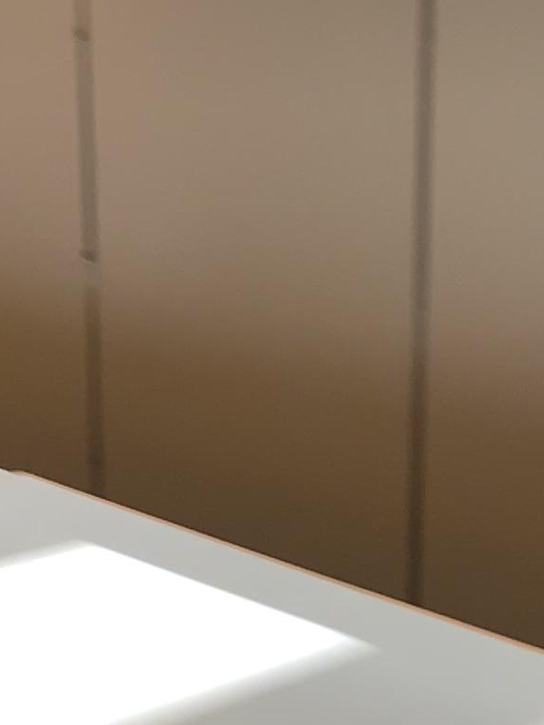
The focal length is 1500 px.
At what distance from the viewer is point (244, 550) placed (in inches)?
152

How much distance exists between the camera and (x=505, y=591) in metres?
3.32

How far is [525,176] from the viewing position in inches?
124

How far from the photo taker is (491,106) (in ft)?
10.5

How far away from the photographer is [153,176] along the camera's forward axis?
403 cm

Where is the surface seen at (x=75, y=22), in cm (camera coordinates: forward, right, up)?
(420, -54, 94)

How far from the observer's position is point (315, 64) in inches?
140

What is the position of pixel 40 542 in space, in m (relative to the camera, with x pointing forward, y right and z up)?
(2.67, -0.41, -0.32)

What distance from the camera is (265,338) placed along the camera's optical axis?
3799mm

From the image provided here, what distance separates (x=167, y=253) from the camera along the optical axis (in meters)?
4.03

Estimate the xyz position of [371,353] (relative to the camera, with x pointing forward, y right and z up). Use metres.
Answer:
(3.54, 0.24, 0.02)

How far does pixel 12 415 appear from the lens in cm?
467
